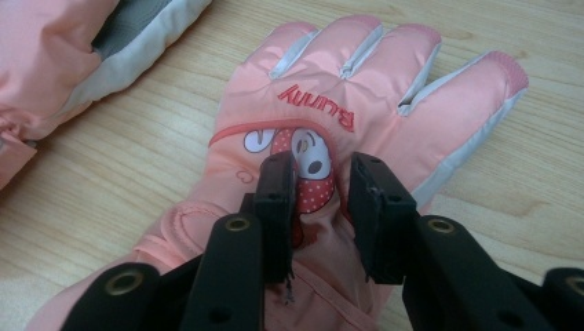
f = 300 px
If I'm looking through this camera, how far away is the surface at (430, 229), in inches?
Looks like 2.7 in.

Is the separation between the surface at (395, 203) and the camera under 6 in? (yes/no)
Yes.

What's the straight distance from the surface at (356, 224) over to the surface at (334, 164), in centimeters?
It's about 2.4 cm.

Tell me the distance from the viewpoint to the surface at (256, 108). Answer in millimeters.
117 mm from the camera.

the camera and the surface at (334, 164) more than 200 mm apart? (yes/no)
No.

